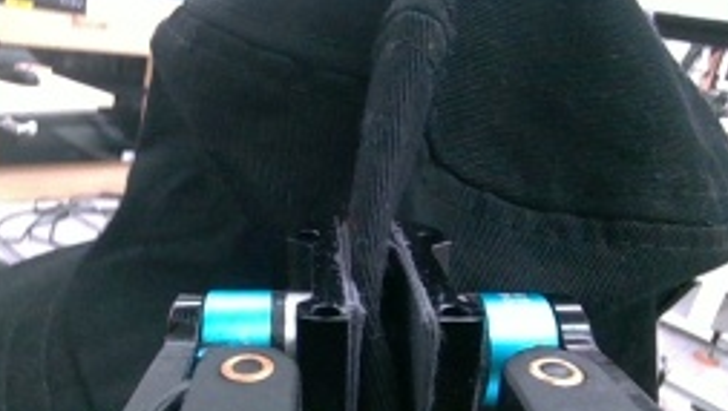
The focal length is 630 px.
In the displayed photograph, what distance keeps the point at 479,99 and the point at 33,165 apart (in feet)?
8.513

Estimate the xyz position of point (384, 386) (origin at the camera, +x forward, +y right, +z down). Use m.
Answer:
(0.092, 0.003, 0.027)

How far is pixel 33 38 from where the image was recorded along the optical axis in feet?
6.995

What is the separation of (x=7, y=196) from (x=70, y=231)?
0.313 m

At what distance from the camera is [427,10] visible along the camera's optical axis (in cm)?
10.2

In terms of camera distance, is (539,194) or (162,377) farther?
(539,194)

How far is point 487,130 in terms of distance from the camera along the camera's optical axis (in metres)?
0.137

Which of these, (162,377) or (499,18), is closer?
(162,377)

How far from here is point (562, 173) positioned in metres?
0.139

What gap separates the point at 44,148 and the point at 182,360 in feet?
8.596

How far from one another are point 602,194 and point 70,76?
2539 mm

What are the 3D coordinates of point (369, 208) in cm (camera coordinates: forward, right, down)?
(10.3, 0.1, 0.1)

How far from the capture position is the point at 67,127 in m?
2.427

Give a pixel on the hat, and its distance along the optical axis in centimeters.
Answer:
(499,84), 13.5 centimeters

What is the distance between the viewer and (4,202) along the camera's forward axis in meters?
2.268

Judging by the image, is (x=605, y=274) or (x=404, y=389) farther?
(x=605, y=274)

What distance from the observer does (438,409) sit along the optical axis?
0.289 feet

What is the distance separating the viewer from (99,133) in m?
2.541
